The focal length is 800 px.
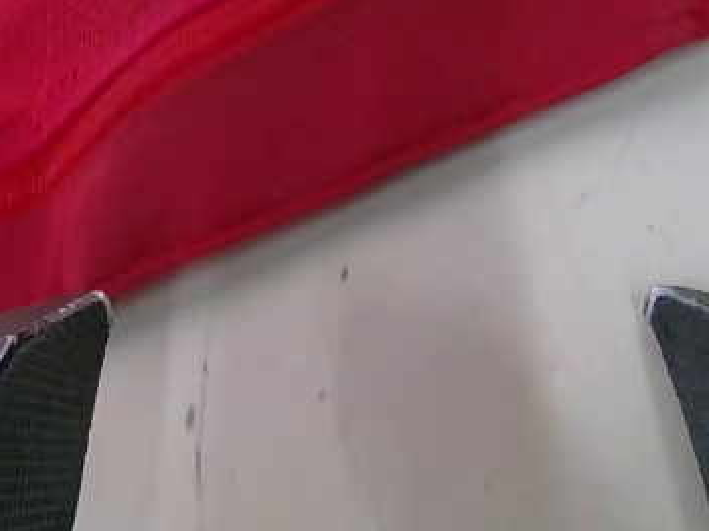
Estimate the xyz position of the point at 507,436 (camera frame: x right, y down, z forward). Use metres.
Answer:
(0.020, 0.022, 0.105)

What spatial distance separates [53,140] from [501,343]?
99mm

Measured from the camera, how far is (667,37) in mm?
114

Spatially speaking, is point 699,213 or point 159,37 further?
point 159,37

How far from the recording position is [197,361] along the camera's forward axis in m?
0.13

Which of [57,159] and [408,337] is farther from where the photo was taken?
[57,159]

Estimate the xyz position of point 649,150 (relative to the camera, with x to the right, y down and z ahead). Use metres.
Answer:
(0.040, -0.016, 0.111)

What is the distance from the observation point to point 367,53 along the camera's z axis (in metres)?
0.13

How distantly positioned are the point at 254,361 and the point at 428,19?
6.0 centimetres

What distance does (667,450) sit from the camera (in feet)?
0.31

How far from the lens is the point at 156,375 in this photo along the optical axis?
0.14 m

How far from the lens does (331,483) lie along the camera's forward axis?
0.367 feet

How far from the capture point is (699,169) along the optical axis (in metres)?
0.11

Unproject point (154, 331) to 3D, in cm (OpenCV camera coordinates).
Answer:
(-3.6, 1.2, 14.0)

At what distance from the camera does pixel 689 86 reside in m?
0.11

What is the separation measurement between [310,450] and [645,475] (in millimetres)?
46

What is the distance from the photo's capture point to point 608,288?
4.24 inches

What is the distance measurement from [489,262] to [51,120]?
9.6cm

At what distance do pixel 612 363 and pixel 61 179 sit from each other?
107 millimetres
